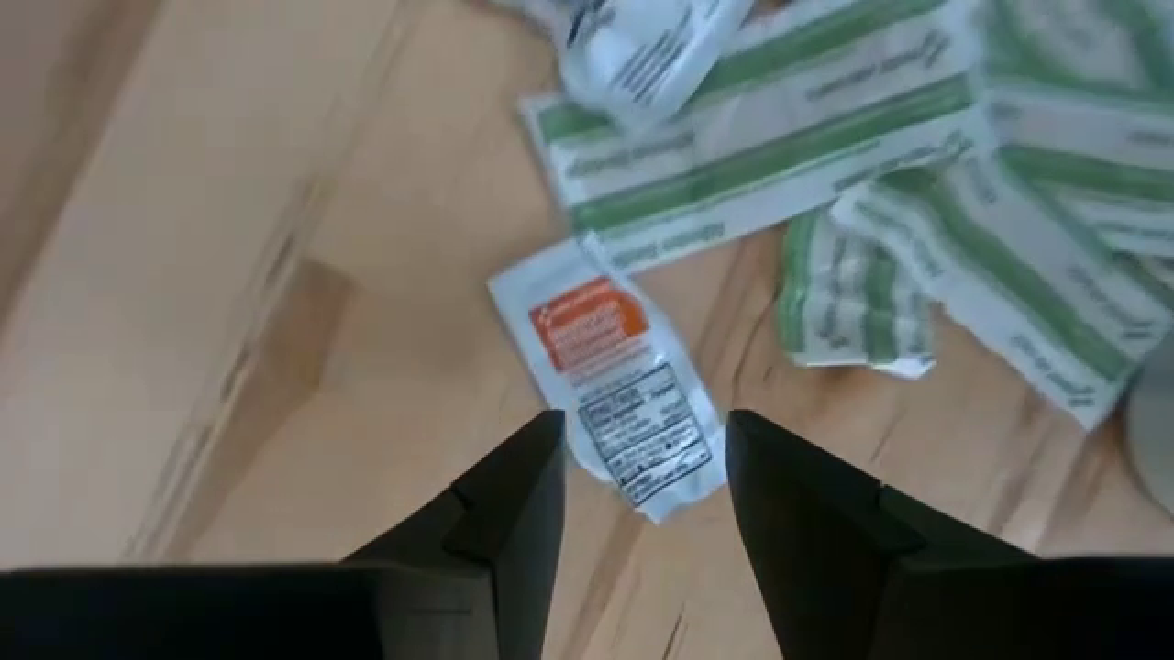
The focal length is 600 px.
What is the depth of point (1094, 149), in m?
0.131
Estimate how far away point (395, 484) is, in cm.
12.1
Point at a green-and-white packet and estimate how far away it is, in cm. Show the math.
Pixel: (833, 101)
Opposite edges: (557, 193), (979, 46)
Apparent span = √((979 − 557)² + (193 − 46)²) = 447 px
True span ≈ 9.9 cm
Distance from the camera = focal length × true span / apparent span = 600 × 9.9 / 447 = 13.3 cm
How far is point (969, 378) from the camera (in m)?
0.134
